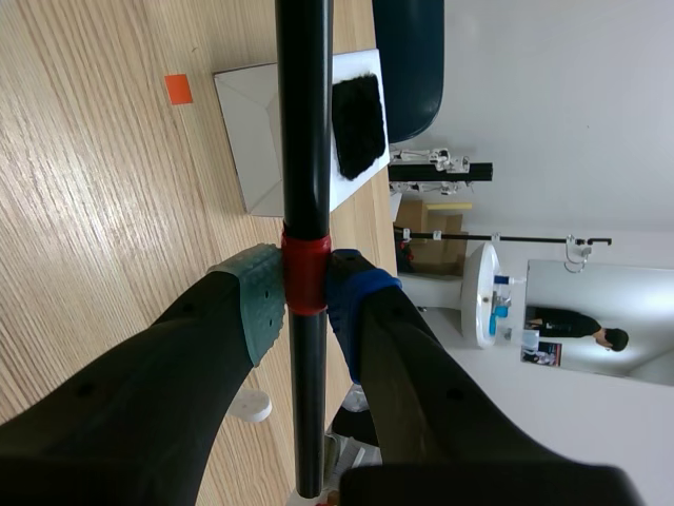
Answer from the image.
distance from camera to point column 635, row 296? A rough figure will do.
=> 2.4 metres
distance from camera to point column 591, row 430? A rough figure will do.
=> 2.3 metres
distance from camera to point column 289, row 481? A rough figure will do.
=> 0.5 metres
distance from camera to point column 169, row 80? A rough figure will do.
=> 0.3 metres
